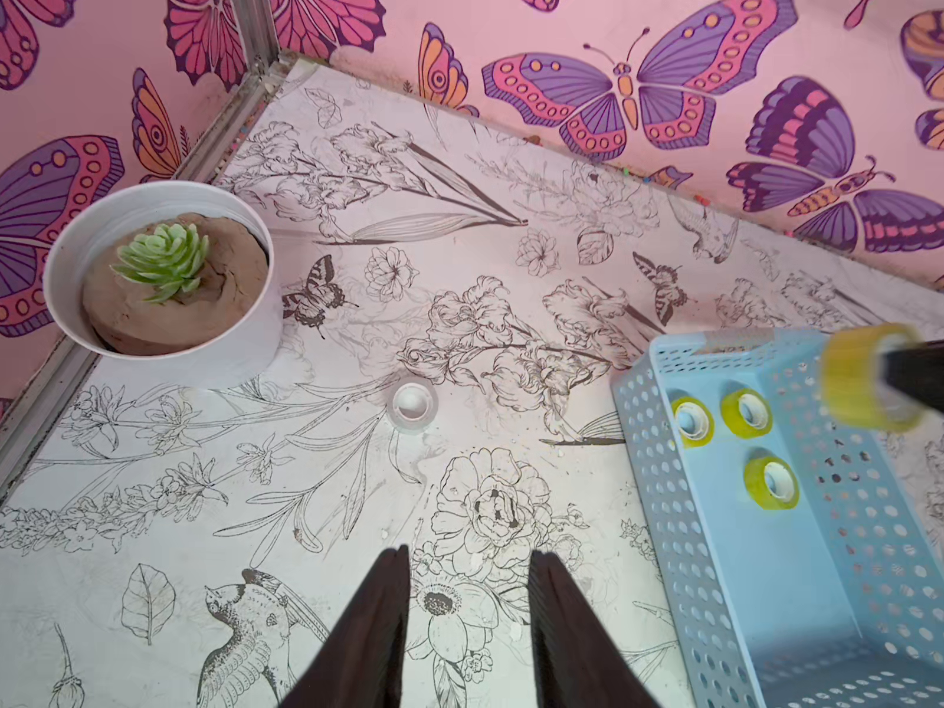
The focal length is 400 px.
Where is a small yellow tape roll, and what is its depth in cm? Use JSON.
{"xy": [771, 480], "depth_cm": 41.5}
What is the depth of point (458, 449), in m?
0.37
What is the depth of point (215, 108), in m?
0.51
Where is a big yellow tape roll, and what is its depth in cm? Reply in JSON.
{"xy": [858, 396], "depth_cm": 17.4}
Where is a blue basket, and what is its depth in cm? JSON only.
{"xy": [818, 615], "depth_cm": 37.0}
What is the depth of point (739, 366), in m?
0.43
